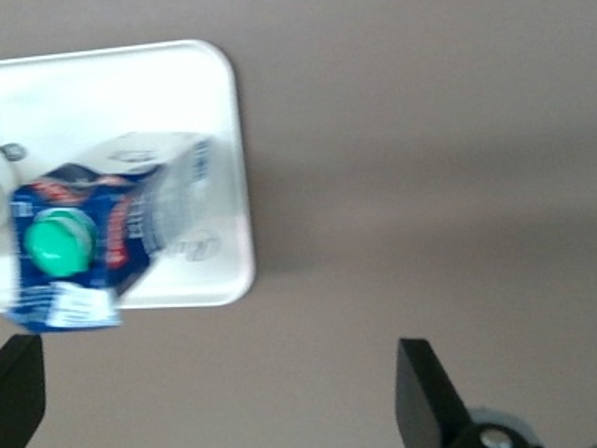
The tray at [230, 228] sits 33 centimeters from the gripper's fingertips.
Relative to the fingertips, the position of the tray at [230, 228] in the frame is higher.
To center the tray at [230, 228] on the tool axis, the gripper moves 2 centimeters to the left and 6 centimeters down.
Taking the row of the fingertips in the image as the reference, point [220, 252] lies above it.
